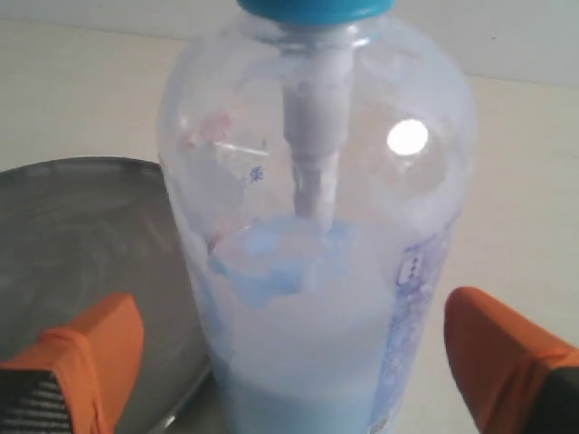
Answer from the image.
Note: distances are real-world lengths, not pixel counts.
A straight line from the spot at pixel (x=441, y=171) to the spot at pixel (x=111, y=260) would be 10.2 inches long.
From the lens, the spot at pixel (x=122, y=259) is about 11.8 inches away.
From the viewpoint of this photo, the spot at pixel (x=164, y=222) is 12.8 inches away.
